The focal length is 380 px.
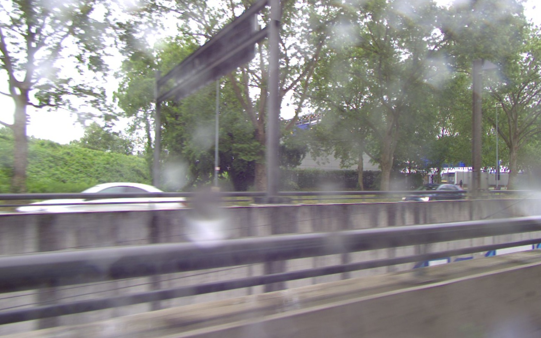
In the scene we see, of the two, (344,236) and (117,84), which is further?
(117,84)

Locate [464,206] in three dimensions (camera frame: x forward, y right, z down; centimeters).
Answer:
(1660, 838, 157)

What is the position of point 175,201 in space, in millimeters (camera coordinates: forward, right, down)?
(11328, -2888, 964)

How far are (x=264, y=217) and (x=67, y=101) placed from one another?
20.7 meters

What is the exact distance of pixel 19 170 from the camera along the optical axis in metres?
19.2

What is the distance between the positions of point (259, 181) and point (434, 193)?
533 inches

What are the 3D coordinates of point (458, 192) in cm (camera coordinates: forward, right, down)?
(1681, 826, 100)

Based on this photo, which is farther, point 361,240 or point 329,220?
point 361,240

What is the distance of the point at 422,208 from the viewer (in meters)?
15.1

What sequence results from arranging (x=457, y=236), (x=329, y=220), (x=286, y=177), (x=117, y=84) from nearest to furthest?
(x=329, y=220) < (x=457, y=236) < (x=117, y=84) < (x=286, y=177)

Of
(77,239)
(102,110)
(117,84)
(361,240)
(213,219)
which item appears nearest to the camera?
(77,239)

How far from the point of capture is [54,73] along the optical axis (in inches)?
891

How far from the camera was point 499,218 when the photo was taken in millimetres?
18157

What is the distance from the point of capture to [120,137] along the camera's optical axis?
81.6 ft

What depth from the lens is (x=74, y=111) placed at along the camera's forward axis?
23.7 metres

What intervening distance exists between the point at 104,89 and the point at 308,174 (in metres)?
31.6

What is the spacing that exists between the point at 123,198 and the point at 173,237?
2057 millimetres

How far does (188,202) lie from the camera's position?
1155cm

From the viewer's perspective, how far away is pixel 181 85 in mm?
18788

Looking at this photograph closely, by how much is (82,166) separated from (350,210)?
41.1 metres

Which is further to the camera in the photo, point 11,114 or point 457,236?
point 11,114

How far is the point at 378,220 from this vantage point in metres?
13.7

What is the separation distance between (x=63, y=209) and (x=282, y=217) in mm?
5971
